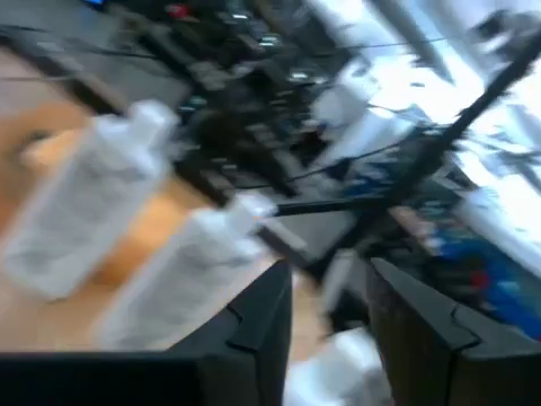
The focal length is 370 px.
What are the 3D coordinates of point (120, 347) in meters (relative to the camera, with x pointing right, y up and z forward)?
(-0.121, -0.117, 0.300)

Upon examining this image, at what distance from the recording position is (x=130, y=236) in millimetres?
395

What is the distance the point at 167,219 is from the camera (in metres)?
0.482

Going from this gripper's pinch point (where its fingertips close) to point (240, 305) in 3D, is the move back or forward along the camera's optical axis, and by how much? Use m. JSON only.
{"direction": "back", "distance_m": 0.033}

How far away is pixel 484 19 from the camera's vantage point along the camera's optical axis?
276.2cm

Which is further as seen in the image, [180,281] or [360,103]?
[360,103]

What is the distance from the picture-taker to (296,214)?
2.547 feet

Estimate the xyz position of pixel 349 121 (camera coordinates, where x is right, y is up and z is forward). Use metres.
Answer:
(0.679, 0.694, 3.077)

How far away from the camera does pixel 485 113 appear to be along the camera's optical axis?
24.69 inches

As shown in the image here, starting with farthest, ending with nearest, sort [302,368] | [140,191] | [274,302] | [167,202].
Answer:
[167,202] > [140,191] > [302,368] > [274,302]

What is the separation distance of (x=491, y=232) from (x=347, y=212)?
276.1cm

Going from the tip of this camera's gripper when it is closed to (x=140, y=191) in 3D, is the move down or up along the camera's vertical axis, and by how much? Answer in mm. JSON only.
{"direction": "up", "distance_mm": 29}

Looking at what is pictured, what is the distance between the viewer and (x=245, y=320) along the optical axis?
2.71 inches

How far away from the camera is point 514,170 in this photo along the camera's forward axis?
3.122 m

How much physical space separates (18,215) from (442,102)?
3296mm

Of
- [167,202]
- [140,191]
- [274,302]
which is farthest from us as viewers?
[167,202]

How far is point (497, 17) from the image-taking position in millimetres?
2730

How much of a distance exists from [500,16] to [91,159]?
342.7 centimetres

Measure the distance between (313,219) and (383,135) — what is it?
2.564m

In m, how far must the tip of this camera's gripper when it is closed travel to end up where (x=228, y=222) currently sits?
0.172

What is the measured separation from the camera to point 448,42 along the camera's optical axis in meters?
2.892

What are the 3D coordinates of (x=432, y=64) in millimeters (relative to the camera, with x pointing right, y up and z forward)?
(1365, 1164, 2995)

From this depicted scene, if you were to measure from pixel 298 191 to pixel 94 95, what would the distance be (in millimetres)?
688

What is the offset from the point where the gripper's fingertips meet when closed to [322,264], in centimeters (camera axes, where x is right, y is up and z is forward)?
(10.2, -11.8, 70.8)

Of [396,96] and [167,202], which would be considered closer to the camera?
[167,202]

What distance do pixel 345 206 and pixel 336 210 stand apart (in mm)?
20

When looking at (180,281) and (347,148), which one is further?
(347,148)
